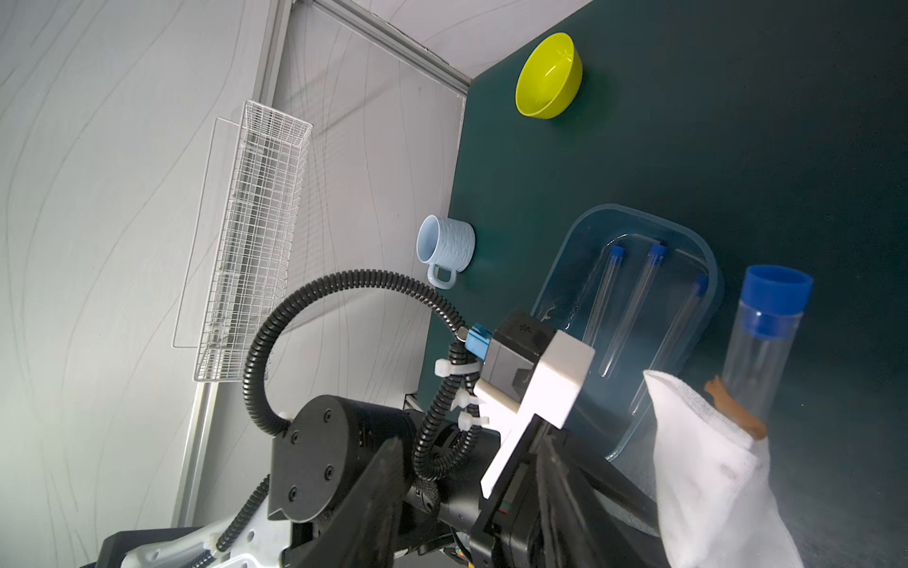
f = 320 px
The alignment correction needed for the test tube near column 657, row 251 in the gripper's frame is 0.209 m to the right and 0.045 m down.
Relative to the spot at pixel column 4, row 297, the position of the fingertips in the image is lower.
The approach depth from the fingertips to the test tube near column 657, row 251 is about 0.268 m.
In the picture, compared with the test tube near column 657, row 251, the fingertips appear lower.
